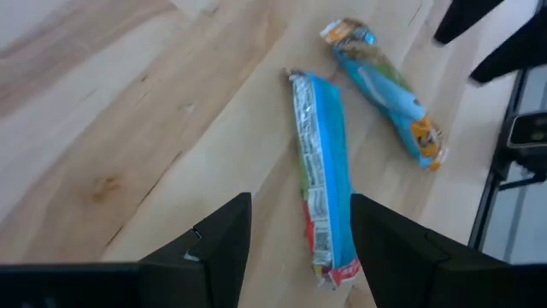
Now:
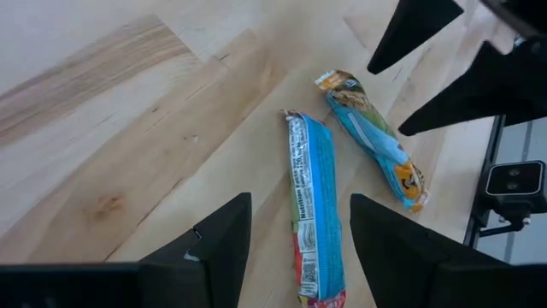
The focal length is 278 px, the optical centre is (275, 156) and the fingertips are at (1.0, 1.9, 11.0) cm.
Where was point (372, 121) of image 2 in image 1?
[384, 74]
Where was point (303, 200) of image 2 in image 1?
[313, 167]
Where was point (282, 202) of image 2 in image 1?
[290, 169]
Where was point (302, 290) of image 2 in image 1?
[316, 259]
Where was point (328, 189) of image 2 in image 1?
[338, 153]
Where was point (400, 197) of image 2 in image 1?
[416, 155]
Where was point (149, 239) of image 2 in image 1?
[152, 220]
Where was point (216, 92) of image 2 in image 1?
[210, 53]
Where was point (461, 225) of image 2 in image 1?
[480, 179]
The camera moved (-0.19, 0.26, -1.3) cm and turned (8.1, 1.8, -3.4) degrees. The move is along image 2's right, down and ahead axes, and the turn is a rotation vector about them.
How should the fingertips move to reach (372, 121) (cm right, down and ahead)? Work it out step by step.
Match in image 1: (384, 74)
Lens distortion: small
Without the rotation = (384, 74) rotated by (-8.1, -1.8, 3.4) degrees = (374, 122)
Disparity in x = 374 - 372 = 2 px, too small to triangulate
Depth by eye ≈ 20.7 cm
Right of the camera = (x - centre x) * depth / focal length = (372 - 275) * 20.7 / 278 = 7.2 cm
Down from the camera = (y - centre y) * depth / focal length = (121 - 156) * 20.7 / 278 = -2.6 cm
Offset = (right, down, depth) - fingertips = (7.2, -2.6, 20.7) - (1.0, 1.9, 11.0) = (6.2, -4.5, 9.7) cm
Would the fingertips close on that exact spot? no
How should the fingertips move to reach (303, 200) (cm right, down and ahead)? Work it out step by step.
Match in image 1: (313, 167)
Lens distortion: small
Without the rotation = (313, 167) rotated by (-8.1, -1.8, 3.4) degrees = (303, 209)
Disparity in y = 209 - 200 = 9 px, too small to triangulate
Depth by eye ≈ 16.8 cm
Right of the camera = (x - centre x) * depth / focal length = (303 - 275) * 16.8 / 278 = 1.7 cm
Down from the camera = (y - centre y) * depth / focal length = (200 - 156) * 16.8 / 278 = 2.7 cm
Offset = (right, down, depth) - fingertips = (1.7, 2.7, 16.8) - (1.0, 1.9, 11.0) = (0.7, 0.8, 5.8) cm
Would the fingertips close on that exact spot? no
